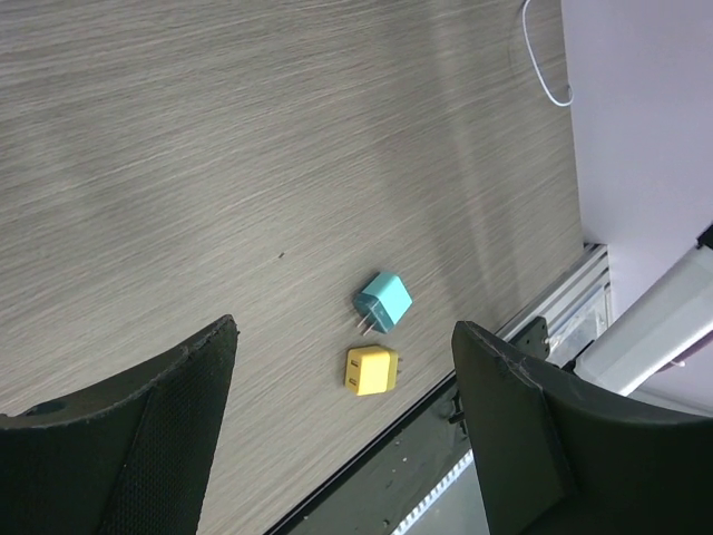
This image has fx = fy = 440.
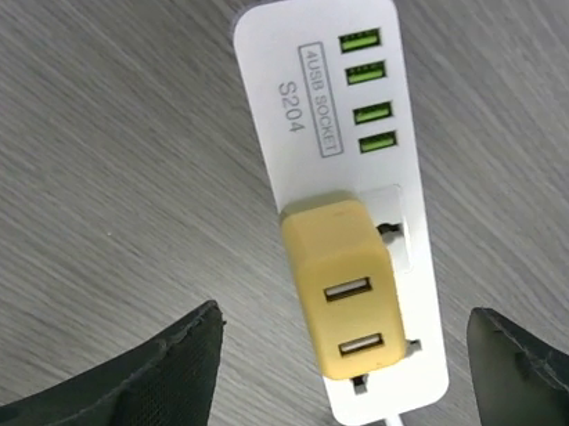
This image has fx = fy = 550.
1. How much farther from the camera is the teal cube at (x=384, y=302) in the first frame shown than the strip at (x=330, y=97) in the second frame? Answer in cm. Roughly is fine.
24
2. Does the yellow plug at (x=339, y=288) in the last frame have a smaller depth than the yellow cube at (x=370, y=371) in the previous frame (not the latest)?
yes
